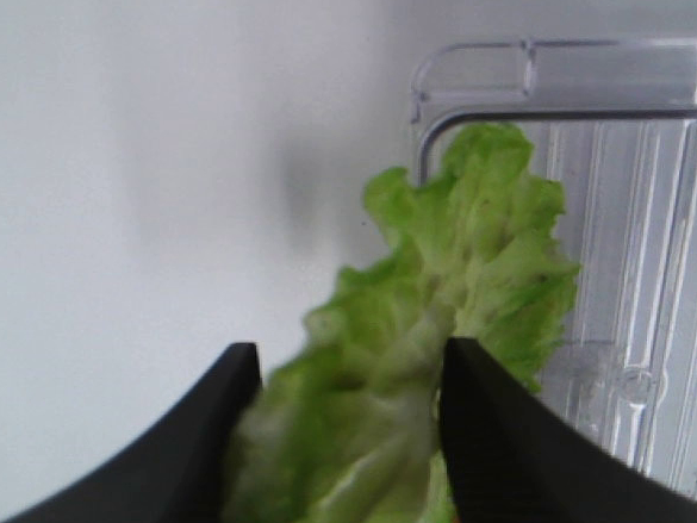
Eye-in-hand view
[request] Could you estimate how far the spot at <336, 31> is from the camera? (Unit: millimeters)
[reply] 147 millimeters
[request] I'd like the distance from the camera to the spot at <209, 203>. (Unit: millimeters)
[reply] 165 millimeters
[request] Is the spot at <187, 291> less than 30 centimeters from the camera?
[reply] yes
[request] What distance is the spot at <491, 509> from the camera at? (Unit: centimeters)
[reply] 10.3 centimeters
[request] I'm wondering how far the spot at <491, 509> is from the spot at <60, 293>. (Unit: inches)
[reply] 5.4 inches
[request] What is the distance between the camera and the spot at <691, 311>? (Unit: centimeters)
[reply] 17.0 centimeters
